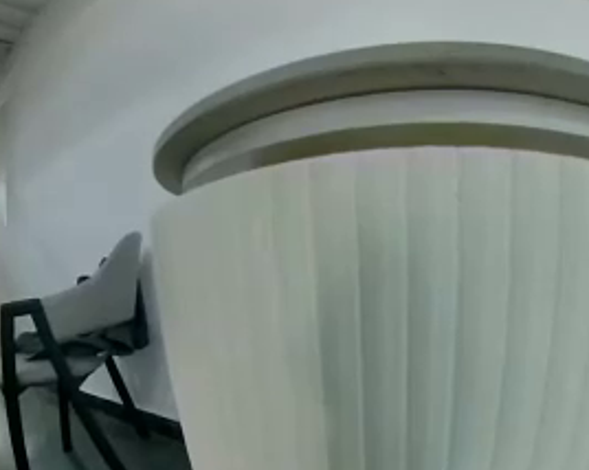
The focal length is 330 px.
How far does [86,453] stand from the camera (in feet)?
3.154

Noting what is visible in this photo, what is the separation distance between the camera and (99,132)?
129.9 centimetres

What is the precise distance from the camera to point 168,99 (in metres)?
1.092

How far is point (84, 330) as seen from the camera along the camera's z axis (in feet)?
2.541

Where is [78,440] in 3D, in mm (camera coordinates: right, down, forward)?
(-898, 718, 1052)

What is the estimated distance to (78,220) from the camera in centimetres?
136.7

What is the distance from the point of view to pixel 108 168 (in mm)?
1248

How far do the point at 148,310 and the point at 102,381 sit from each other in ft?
1.776

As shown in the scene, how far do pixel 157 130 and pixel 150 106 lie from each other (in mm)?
104

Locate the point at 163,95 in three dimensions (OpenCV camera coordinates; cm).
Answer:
(-41.9, -46.1, 110.5)

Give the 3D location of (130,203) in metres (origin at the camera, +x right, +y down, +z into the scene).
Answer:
(-0.560, -0.130, 1.166)

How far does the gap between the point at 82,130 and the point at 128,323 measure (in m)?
0.904

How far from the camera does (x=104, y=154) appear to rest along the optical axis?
1.269m

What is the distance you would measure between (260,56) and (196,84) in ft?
0.744

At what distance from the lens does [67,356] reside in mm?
783

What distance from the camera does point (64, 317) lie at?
74.7cm
